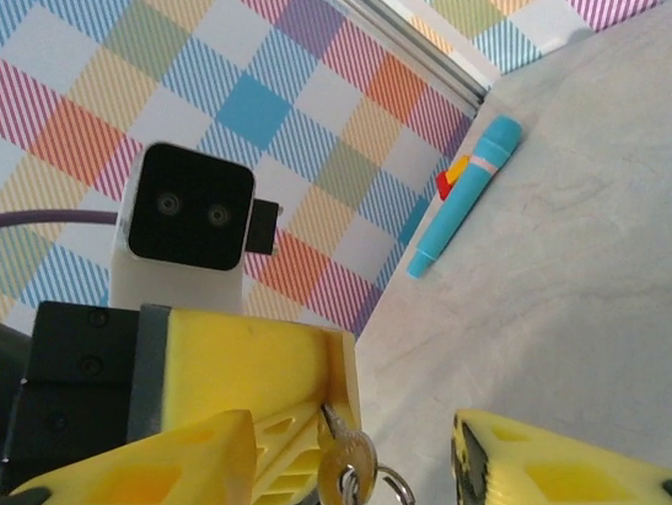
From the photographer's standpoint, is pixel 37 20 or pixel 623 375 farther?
pixel 37 20

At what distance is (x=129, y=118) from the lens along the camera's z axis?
67.1cm

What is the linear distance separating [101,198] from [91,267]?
9.5cm

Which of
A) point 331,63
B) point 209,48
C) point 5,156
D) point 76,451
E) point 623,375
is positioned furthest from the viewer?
point 331,63

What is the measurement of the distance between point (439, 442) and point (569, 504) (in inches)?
16.93

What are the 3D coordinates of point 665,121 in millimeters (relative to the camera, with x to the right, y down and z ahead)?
(295, -118, 423)

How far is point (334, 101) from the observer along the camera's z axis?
0.772 meters

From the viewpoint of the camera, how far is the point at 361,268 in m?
0.796

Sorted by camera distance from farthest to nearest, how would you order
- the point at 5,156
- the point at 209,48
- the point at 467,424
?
the point at 209,48
the point at 5,156
the point at 467,424

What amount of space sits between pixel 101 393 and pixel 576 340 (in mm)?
358

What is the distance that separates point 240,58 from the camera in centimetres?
72.0

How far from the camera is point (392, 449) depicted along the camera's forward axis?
1.678 ft

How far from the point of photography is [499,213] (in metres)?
0.572

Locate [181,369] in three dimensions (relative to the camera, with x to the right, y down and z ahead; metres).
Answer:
(-0.032, 0.024, 0.100)

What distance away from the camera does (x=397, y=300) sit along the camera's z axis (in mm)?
673

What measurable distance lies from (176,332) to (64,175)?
2.120ft

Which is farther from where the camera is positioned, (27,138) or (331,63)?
(331,63)

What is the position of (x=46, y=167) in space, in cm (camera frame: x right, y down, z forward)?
(-38.3, -11.2, 63.9)

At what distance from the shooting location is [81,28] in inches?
25.56

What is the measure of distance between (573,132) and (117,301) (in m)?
0.518

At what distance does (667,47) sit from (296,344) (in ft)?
1.802

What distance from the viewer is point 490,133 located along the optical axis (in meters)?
0.600

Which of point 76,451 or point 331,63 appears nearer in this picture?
point 76,451
